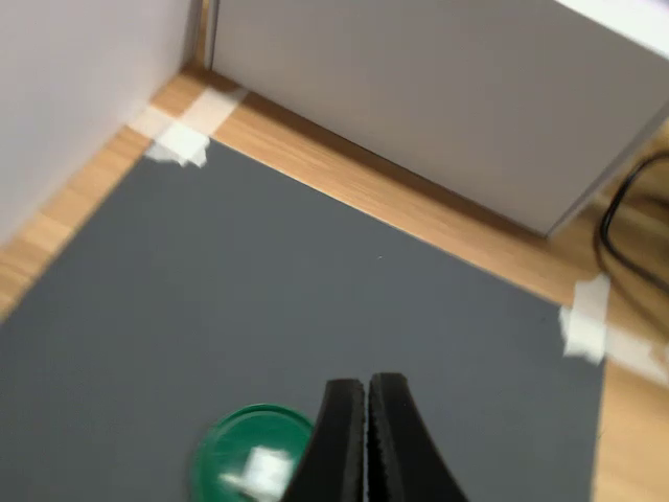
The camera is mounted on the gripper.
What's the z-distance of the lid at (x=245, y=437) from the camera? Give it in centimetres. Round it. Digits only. 38
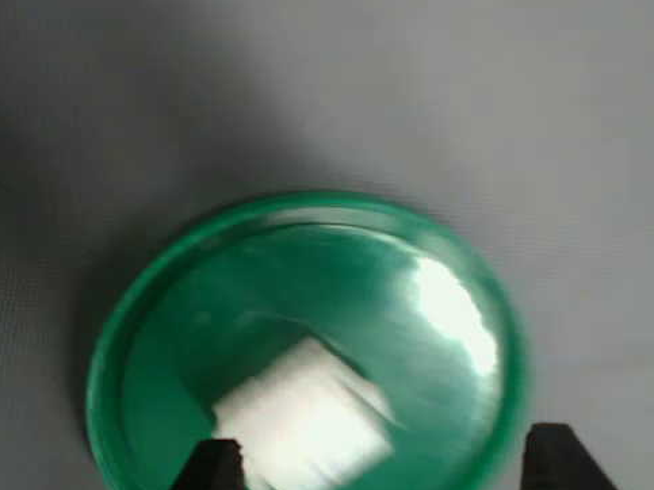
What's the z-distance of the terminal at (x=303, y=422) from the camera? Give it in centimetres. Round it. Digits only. 17
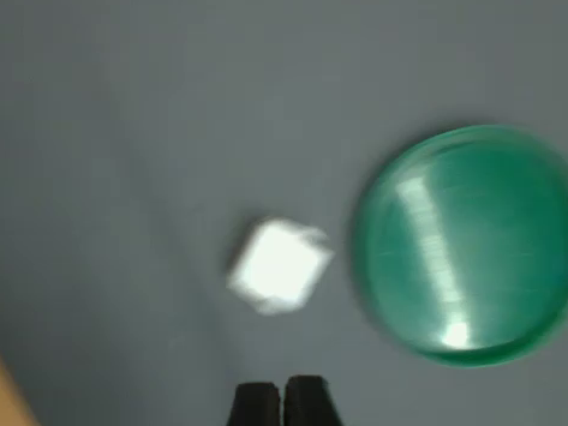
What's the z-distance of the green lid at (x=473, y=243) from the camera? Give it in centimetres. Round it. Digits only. 26
